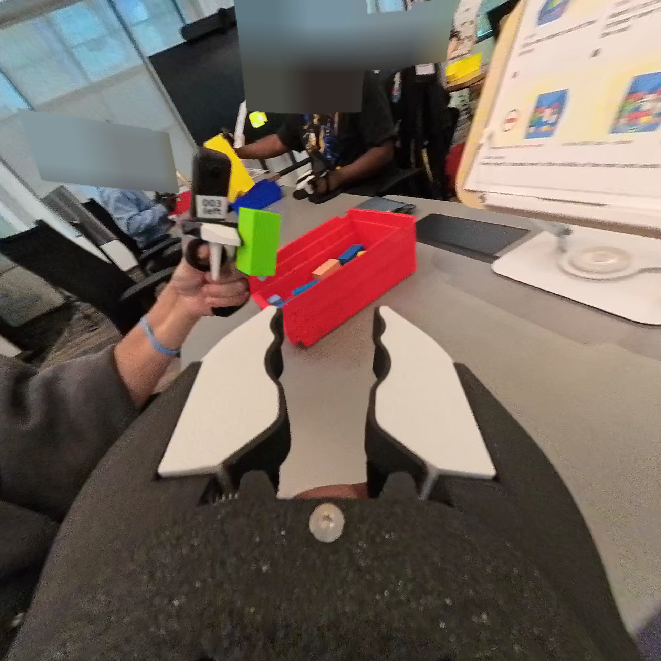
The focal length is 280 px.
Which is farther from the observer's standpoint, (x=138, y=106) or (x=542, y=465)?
(x=138, y=106)

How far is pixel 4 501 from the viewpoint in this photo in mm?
301

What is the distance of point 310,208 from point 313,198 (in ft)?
0.247

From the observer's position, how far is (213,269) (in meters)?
0.304

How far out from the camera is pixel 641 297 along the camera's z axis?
1.082ft

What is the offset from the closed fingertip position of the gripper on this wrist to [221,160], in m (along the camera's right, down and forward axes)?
(-0.135, -0.201, 0.201)

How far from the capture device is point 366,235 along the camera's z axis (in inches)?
24.46

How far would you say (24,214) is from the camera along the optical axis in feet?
12.156

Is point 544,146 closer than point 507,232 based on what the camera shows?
Yes

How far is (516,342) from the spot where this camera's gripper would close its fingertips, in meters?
0.312

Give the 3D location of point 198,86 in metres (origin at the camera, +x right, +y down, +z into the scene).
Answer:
(-1.408, -2.599, 2.951)

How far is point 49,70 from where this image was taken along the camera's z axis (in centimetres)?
335.6

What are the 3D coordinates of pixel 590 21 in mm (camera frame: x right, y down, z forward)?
(257, -305, 274)

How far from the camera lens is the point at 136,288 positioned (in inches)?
40.70

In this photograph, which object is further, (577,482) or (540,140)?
(540,140)

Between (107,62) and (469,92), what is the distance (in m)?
4.437

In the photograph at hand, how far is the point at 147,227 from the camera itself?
170.3cm

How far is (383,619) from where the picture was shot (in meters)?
0.039

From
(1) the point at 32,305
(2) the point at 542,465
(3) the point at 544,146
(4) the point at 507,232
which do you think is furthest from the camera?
(1) the point at 32,305

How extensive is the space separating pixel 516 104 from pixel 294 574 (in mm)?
491

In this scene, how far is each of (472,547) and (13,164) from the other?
5.815 meters

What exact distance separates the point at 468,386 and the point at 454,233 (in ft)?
1.975

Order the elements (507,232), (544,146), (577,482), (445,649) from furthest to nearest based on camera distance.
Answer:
1. (507,232)
2. (544,146)
3. (577,482)
4. (445,649)

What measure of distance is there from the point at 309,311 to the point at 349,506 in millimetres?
395

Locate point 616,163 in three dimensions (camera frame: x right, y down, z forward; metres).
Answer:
(0.272, -0.159, 0.264)

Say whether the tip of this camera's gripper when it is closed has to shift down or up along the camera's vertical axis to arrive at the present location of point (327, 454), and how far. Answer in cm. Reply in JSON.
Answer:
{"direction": "down", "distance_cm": 15.5}

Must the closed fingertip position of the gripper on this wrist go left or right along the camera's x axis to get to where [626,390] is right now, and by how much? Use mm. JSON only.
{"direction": "right", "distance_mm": 286}
